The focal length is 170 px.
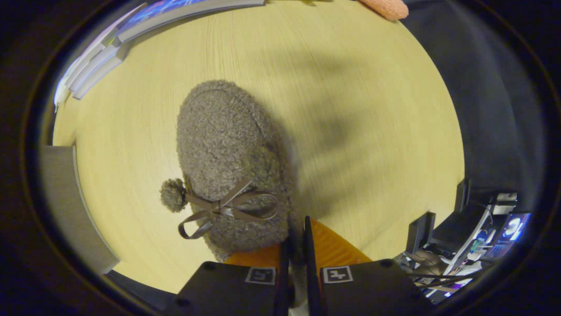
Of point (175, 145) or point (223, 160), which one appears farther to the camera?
point (175, 145)

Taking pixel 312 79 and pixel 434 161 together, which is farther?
pixel 434 161

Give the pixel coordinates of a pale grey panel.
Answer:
[64, 204]

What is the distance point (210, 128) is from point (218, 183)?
4.0cm

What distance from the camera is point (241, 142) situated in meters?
0.102

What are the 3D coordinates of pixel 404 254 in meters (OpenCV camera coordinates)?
(0.213, 0.199, 0.195)

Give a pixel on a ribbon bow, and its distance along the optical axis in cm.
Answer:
[226, 207], 9.0 cm

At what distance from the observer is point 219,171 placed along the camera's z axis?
9.6 cm

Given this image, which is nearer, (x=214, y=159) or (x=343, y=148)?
(x=214, y=159)

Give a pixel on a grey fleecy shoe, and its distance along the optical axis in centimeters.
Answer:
(221, 136), 10.2 centimeters

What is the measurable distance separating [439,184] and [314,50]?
0.322 m

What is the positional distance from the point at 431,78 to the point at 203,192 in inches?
16.69

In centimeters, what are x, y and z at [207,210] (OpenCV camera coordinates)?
(-4.5, 3.5, 9.2)

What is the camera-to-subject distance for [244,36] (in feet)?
0.542

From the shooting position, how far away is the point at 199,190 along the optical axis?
98 mm

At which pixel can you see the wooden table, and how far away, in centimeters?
(367, 94), 18.3 centimeters

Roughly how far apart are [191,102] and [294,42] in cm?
16.0

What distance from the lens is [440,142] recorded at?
7.95 inches

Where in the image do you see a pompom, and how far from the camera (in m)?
[173,195], 0.091 m

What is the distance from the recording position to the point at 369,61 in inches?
7.32

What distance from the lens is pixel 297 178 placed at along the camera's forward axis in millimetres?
171

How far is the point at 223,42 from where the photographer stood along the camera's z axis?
16.2cm
